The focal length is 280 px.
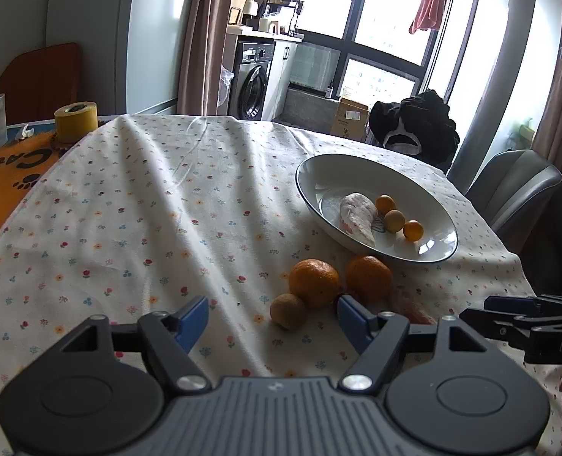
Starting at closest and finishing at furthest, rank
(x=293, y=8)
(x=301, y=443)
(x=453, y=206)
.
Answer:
(x=301, y=443), (x=453, y=206), (x=293, y=8)

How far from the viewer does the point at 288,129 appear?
0.514 meters

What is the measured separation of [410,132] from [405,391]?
1324 mm

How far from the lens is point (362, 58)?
236.5 cm

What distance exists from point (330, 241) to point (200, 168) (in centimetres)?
19.1

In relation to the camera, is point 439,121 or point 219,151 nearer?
point 219,151

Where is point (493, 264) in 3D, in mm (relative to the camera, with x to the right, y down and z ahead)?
(311, 52, 324)

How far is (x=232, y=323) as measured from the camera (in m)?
0.190

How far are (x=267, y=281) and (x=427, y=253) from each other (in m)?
0.187

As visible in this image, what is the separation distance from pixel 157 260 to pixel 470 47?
2146 mm

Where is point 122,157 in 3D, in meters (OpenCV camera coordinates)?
(-0.221, -0.100, 0.341)

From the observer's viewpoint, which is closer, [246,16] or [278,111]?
[246,16]

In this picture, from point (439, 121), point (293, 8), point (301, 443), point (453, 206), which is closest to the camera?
point (301, 443)

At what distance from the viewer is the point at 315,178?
343mm

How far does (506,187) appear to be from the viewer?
929 millimetres

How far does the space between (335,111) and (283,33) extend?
0.930 meters

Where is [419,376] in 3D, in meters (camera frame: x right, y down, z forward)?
(0.035, 0.037, 0.057)

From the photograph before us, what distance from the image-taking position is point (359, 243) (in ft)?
0.784

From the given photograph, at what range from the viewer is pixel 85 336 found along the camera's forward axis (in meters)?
0.073

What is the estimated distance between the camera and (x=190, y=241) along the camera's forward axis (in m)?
0.237

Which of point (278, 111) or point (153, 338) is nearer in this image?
point (153, 338)

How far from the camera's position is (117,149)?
0.353 m

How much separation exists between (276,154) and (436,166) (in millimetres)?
1077
